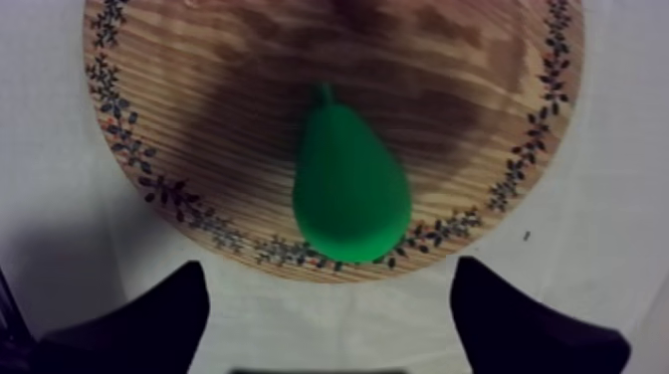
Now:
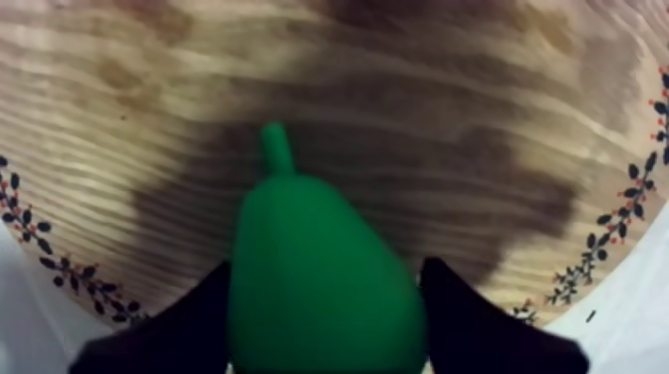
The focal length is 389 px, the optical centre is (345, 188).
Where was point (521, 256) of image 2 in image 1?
[465, 172]
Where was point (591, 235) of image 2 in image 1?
[509, 160]
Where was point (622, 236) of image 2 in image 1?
[532, 163]
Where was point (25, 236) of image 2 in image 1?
[130, 160]
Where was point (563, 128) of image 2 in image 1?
[481, 91]
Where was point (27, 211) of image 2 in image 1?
[138, 141]
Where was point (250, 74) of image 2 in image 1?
[308, 57]
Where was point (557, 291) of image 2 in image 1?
[492, 201]
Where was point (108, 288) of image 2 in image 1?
[191, 199]
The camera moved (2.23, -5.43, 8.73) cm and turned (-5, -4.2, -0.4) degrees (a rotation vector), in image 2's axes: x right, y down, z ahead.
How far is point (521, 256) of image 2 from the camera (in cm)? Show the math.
Same point in image 1: (465, 172)
Lens distortion: too large to triangulate
Estimated depth ≈ 13.5 cm
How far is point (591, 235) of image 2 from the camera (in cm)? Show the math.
Same point in image 1: (509, 160)
Lens distortion: too large to triangulate
Estimated depth ≈ 13.0 cm
